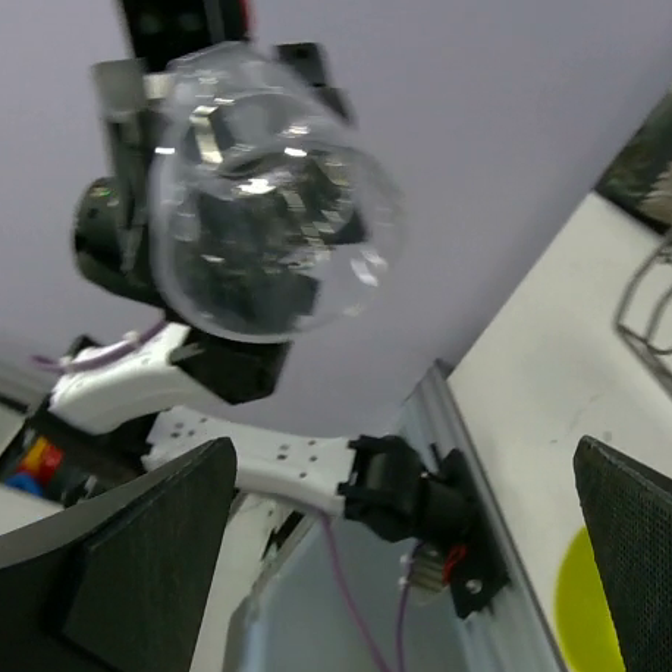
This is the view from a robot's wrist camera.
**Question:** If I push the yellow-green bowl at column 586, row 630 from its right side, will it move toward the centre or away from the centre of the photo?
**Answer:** toward the centre

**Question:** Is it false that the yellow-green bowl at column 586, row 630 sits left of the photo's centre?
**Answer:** yes

